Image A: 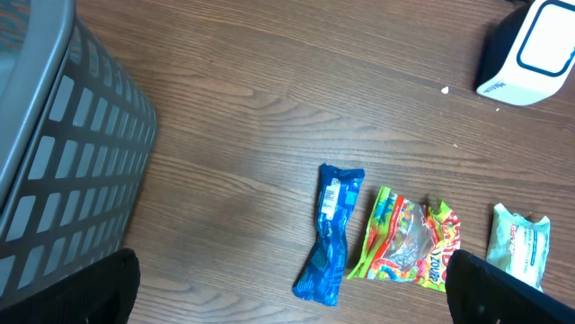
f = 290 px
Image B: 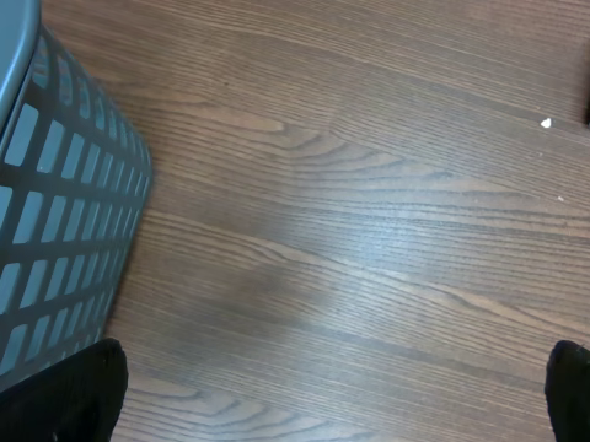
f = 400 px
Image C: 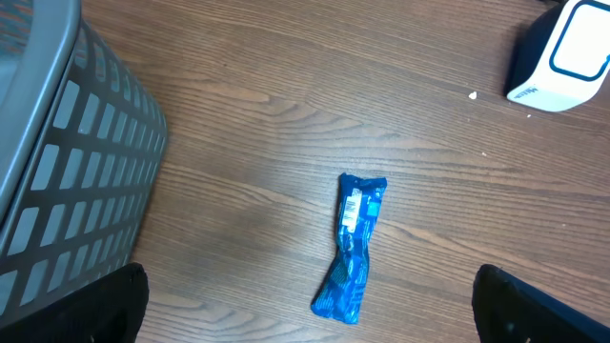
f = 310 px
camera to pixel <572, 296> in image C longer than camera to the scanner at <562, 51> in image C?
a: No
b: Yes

b

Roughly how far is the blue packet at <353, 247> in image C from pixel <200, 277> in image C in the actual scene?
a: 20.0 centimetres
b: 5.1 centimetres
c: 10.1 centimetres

a

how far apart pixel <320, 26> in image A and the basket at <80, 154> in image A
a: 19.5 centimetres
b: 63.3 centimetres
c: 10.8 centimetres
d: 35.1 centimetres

d

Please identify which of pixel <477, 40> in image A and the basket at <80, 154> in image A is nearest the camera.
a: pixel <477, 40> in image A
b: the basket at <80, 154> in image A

b

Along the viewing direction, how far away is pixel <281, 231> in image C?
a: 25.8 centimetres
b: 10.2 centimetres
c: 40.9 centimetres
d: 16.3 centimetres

c

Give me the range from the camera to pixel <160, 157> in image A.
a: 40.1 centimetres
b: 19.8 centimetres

a

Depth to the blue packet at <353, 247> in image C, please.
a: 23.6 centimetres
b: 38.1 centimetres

b

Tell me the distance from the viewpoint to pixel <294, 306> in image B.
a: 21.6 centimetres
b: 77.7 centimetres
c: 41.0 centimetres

c

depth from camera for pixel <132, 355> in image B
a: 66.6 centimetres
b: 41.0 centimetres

b

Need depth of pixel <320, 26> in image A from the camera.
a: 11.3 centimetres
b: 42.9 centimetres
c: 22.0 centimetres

b

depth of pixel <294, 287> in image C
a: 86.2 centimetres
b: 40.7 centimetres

b

